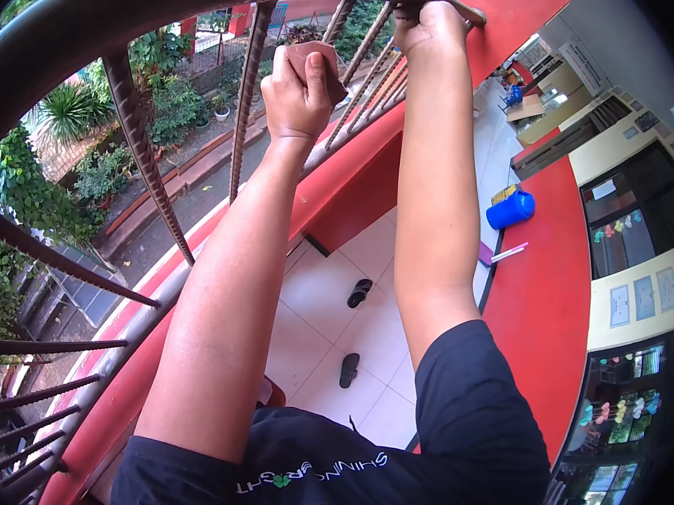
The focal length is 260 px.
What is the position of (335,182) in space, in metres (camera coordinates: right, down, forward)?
(-0.003, -0.189, 0.682)

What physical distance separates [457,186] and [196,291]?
0.772 ft

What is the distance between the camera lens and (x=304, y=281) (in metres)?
1.875

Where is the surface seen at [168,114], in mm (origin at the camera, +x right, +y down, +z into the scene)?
(-3300, -2768, 3811)

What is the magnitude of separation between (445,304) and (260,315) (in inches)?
6.82

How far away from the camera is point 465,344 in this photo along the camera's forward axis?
0.197 meters

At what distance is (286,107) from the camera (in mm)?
249

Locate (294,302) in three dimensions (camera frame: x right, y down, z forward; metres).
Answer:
(-0.300, 0.360, 1.824)

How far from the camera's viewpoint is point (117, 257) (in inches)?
165.80

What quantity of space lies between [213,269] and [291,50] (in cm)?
23.4

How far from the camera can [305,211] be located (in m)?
0.622

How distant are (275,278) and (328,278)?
5.515 ft

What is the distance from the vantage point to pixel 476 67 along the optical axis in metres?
0.679

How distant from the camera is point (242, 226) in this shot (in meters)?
0.212

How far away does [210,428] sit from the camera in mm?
128

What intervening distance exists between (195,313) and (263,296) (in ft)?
0.198

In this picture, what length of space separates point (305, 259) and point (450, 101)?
5.814 ft

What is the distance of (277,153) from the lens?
26.2cm
